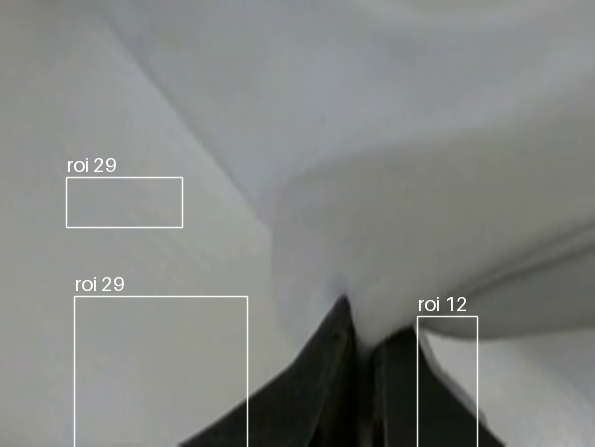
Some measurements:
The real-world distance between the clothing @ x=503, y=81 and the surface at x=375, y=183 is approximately 52 millimeters.
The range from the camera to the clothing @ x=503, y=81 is 231 millimeters.
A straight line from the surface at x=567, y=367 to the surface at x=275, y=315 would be 104 millimeters long.
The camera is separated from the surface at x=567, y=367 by 254 millimeters.
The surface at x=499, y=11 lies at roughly 224 millimeters from the camera.
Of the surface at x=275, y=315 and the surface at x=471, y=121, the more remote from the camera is the surface at x=275, y=315.
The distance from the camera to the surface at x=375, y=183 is 253 millimeters.
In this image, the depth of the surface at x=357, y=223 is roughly 256 millimeters.
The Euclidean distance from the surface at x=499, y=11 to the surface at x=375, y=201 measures 71 millimeters.
